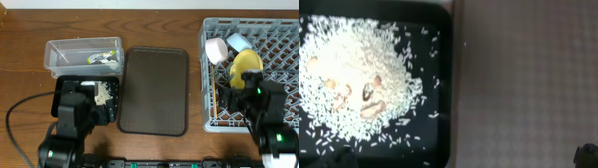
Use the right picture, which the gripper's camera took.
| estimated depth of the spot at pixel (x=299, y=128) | 11.3 inches. |
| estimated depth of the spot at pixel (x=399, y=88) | 12.1 inches. |
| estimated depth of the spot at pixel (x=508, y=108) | 12.6 inches. |
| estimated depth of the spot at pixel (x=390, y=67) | 12.2 inches. |
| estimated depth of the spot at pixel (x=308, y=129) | 11.3 inches. |
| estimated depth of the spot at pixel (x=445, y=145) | 11.3 inches. |
